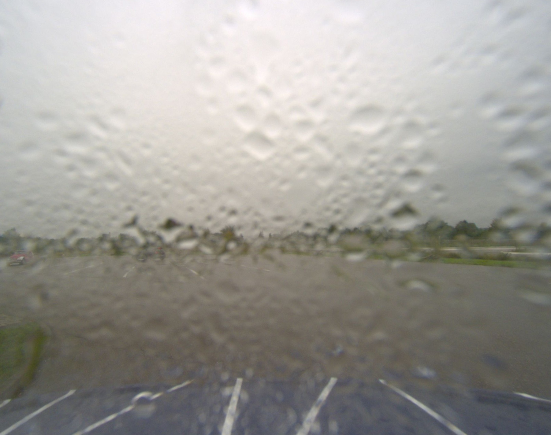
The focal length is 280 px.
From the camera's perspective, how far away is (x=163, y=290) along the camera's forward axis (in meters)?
9.42

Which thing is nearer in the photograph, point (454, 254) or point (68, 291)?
point (68, 291)

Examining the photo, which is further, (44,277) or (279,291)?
(44,277)

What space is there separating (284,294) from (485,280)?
22.9 feet

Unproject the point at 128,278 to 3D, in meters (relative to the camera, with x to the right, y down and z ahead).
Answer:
(-7.53, 3.08, 13.16)

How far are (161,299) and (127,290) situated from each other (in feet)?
8.36

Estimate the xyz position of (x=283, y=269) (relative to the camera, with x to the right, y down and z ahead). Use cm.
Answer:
(32, 299, 1598)

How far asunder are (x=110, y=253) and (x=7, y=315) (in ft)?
147

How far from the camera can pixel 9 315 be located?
19.4 ft

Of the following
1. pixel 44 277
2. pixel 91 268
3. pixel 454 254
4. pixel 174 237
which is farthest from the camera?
pixel 174 237

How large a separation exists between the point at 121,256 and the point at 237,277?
110 feet

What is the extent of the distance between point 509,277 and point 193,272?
13.5 meters

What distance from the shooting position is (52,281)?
12137mm

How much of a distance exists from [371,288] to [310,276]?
3589mm

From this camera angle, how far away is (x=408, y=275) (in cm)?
1203

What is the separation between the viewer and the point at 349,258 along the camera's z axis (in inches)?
865

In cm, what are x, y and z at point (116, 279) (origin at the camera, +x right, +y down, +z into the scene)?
(-793, 302, 1266)

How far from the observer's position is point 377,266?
51.7 ft

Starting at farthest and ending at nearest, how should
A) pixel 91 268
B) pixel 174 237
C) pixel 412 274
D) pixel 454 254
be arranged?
pixel 174 237 > pixel 454 254 > pixel 91 268 > pixel 412 274

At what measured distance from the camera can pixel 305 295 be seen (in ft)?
27.1

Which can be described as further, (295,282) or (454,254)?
(454,254)

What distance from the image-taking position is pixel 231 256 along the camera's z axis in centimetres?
3174

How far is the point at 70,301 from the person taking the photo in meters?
7.71
